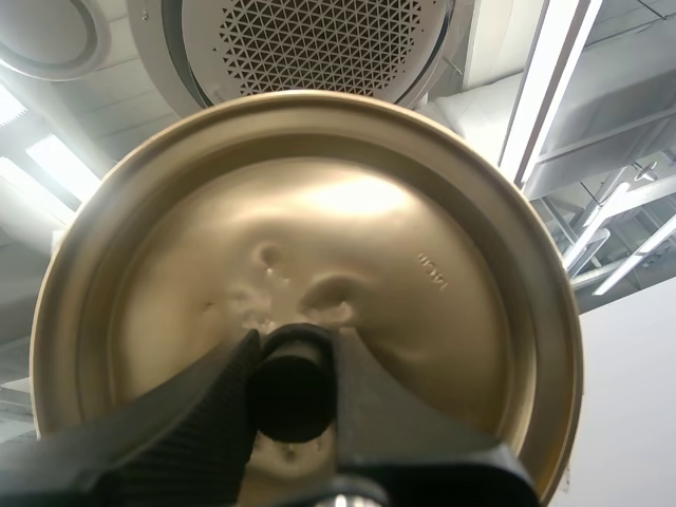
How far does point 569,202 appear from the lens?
4316 millimetres

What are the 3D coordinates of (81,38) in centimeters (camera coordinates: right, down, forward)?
(-59.2, -48.1, 91.3)

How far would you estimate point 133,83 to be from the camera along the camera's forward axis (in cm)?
205.3

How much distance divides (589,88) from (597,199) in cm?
232.2

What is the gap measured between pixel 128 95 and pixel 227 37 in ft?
6.877

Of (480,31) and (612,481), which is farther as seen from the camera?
(480,31)

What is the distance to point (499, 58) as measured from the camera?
2.368 meters

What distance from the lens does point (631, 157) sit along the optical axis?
107.65 inches

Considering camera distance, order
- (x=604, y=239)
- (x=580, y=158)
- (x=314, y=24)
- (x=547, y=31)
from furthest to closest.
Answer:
(x=604, y=239), (x=580, y=158), (x=547, y=31), (x=314, y=24)

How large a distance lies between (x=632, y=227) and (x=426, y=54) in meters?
4.913

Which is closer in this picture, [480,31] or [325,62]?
[325,62]

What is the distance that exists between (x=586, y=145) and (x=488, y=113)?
62.0 centimetres

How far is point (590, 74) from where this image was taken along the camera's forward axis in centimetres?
209.0

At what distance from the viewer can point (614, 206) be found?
361.7 cm

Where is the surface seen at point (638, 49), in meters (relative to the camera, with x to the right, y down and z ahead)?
(1.535, -1.067, 2.132)

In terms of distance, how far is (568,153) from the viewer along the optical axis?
2.438 m

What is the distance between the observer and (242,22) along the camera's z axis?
36.1 centimetres
